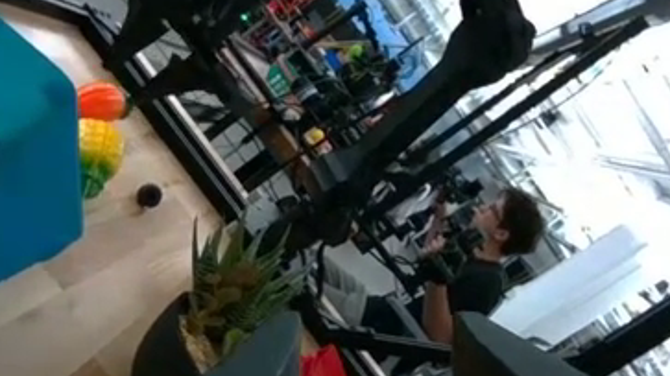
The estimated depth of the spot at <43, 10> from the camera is 67 cm.
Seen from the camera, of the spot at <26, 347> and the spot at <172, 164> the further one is the spot at <172, 164>.
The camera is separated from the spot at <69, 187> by 34 cm.
